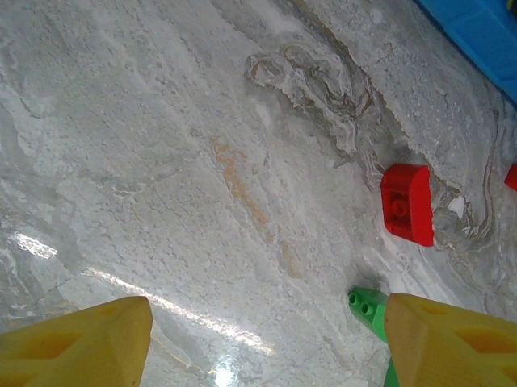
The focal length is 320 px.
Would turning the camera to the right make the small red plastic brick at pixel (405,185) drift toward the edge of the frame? no
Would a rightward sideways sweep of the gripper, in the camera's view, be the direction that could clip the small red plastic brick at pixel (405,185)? yes
